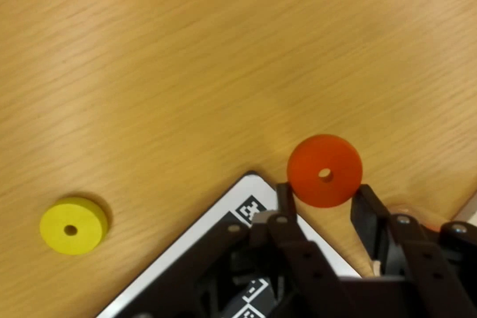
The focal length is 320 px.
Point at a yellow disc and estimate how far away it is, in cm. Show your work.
Position in the image: (74, 226)
Edges: (52, 247), (95, 204)
Size in pixels = √((95 - 52)² + (247 - 204)²) = 61 px
Actual size ≈ 3.8 cm
Distance from the camera = focal length × actual size / size in pixels = 320 × 3.8 / 61 = 19.9 cm
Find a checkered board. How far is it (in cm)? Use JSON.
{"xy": [248, 199], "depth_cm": 20.8}
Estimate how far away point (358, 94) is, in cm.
20.4
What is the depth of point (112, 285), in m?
0.223
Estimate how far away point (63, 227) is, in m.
0.197
